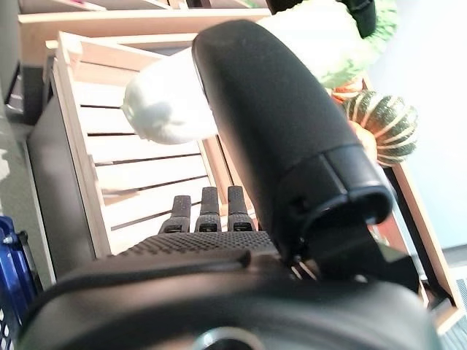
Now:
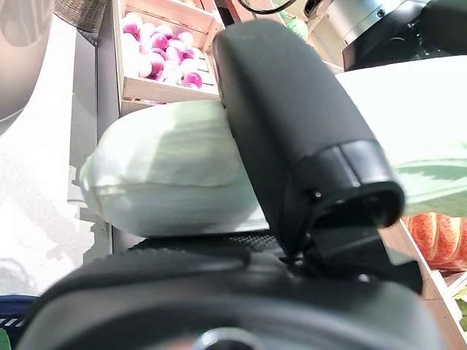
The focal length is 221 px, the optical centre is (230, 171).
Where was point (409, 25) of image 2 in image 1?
out of view
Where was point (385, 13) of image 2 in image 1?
out of view
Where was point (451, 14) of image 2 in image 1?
out of view
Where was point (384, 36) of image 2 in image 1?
out of view
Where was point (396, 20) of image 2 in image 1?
out of view
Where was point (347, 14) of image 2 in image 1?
out of view
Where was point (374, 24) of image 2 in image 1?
out of view
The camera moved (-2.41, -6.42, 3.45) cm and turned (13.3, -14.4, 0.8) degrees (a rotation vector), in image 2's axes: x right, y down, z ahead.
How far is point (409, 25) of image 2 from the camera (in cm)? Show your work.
Same point in image 1: out of view, so can't triangulate
Estimated depth ≈ 18.7 cm
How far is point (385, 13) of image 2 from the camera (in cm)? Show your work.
Same point in image 1: out of view, so can't triangulate
Estimated depth ≈ 18.9 cm
